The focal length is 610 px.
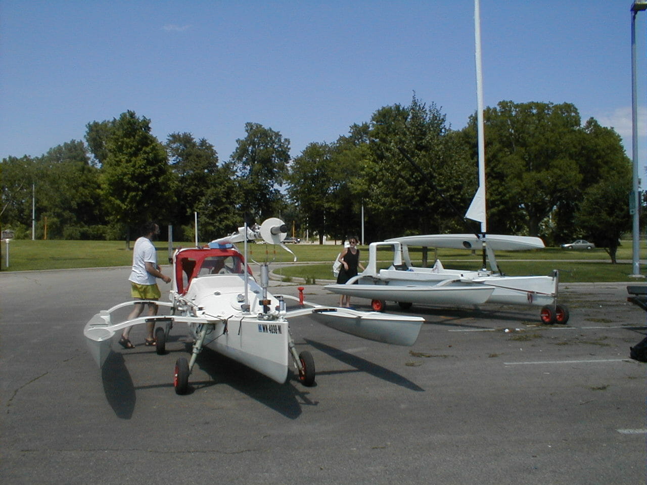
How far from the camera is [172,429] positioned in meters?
5.53

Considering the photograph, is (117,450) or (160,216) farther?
(160,216)

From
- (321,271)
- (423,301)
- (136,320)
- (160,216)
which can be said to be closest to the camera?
(136,320)

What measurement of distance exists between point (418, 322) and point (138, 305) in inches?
182

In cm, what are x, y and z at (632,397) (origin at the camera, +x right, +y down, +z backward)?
(327, 165, -646)

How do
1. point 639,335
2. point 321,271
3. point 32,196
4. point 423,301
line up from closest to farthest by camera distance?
point 639,335
point 423,301
point 321,271
point 32,196

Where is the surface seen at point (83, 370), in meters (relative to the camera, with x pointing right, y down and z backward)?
(-3.12, 1.66, -7.89)

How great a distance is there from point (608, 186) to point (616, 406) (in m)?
27.0

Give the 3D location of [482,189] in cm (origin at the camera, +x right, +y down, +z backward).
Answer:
(412, -137, -1573)

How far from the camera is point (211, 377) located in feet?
24.5

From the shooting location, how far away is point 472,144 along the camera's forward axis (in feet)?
187

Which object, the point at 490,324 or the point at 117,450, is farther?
the point at 490,324

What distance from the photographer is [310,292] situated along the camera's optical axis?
17.9 meters

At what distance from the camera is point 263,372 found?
598 centimetres

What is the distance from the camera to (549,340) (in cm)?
982

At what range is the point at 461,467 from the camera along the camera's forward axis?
15.0ft

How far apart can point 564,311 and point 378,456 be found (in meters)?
7.69

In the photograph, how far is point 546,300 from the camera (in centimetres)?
1162

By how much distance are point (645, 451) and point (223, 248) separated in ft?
20.0

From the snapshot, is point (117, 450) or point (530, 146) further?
point (530, 146)

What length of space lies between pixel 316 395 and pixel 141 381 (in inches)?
87.2

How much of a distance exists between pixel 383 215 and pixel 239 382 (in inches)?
891

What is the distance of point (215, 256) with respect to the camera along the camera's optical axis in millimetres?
8961
